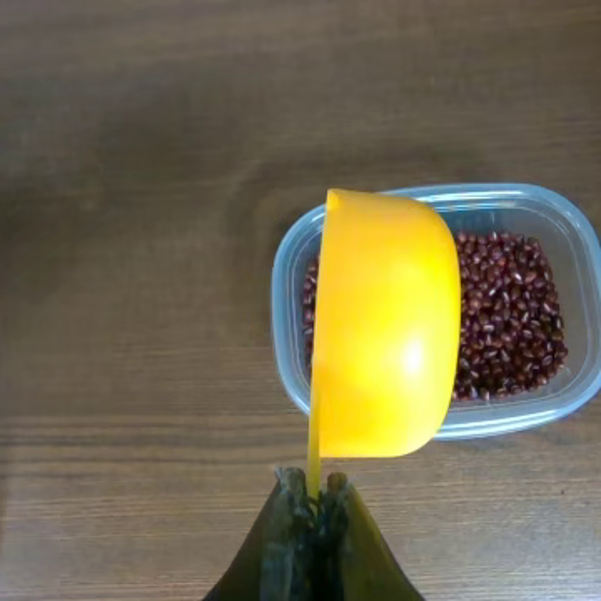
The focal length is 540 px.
Operator: Tell me the distance from the camera to the bowl at <525, 209>. No need to be exact.
Robot: approximately 272 millimeters
Operator: Measure the straight-line distance from the scoop at <388, 286> to the bowl at <525, 209>. No need to be exact.
Robot: approximately 203 millimeters
Operator: How long is the scoop at <388, 286> in reality? No need to be exact.
Robot: approximately 50 millimeters
